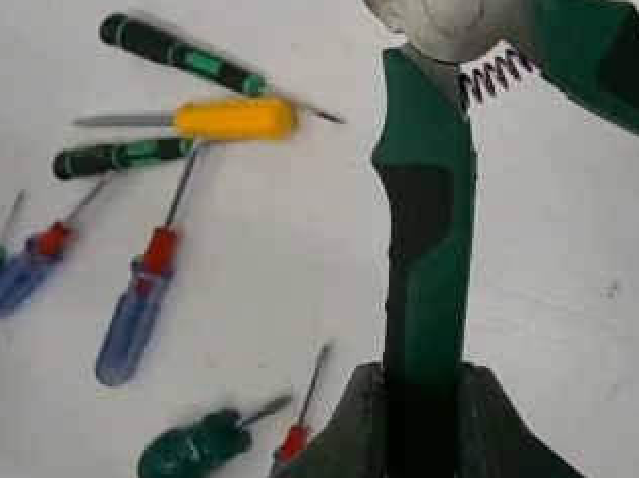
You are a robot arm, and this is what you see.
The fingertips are 159 millimetres off the table.
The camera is 281 millimetres above the table.
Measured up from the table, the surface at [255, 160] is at 0 millimetres.
